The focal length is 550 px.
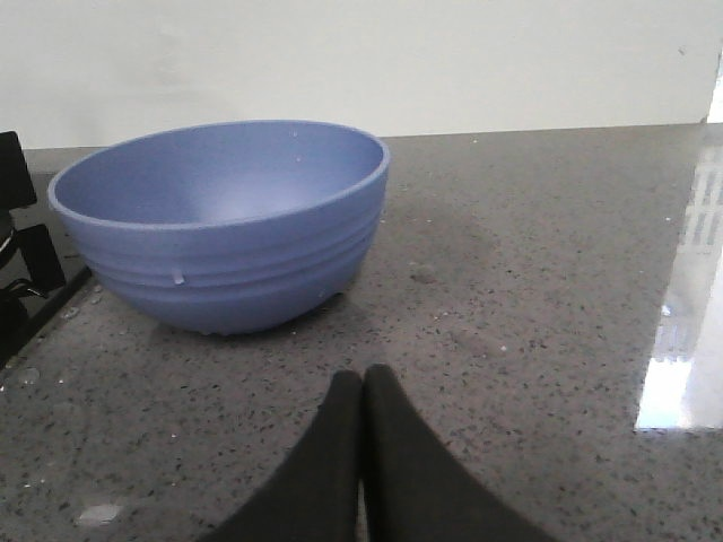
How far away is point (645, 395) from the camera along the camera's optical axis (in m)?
0.215

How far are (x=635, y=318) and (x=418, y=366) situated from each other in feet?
0.355

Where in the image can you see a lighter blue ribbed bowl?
(220, 220)

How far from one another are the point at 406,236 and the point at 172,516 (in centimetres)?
21.8

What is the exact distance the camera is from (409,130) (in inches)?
22.23

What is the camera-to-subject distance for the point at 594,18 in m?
0.510

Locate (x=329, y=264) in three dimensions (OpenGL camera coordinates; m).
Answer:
(-0.015, -0.002, -0.223)

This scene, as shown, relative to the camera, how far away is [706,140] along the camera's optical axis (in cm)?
49.7

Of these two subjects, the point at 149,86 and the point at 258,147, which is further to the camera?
the point at 149,86

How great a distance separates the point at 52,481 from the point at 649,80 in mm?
568

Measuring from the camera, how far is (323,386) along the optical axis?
0.744 feet

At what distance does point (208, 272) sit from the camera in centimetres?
21.1

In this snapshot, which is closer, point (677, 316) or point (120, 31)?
point (677, 316)

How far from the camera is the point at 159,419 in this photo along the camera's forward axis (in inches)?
8.44

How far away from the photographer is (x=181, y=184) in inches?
12.17

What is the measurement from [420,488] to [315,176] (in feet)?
0.877

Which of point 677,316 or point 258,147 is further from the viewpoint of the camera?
point 258,147

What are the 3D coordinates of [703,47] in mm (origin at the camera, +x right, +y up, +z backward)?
(315, 197, -520)
